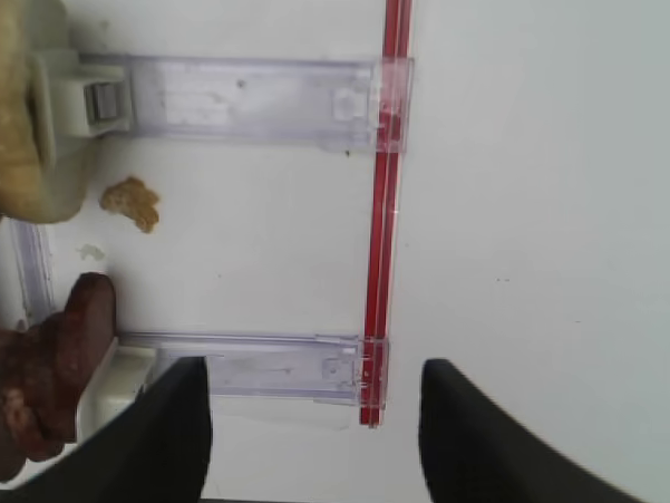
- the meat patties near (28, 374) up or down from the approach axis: down
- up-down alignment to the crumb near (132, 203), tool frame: 0.004 metres up
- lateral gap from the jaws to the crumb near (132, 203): 0.082 metres left
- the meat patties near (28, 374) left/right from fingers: 0.116 metres left
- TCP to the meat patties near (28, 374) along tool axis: 0.090 metres
